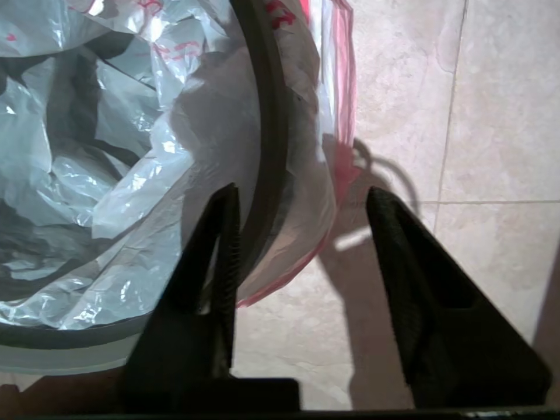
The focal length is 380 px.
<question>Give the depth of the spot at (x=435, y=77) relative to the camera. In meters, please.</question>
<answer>0.430 meters.</answer>
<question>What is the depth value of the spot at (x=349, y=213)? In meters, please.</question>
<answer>0.486 meters.</answer>
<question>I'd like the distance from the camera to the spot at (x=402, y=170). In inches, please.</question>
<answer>18.4 inches.</answer>
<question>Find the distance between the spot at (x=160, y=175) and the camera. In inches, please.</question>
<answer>8.6 inches.</answer>
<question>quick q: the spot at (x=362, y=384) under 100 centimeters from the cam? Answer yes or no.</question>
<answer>Yes.</answer>
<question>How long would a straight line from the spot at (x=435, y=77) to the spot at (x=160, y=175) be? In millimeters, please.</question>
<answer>352 millimeters.</answer>
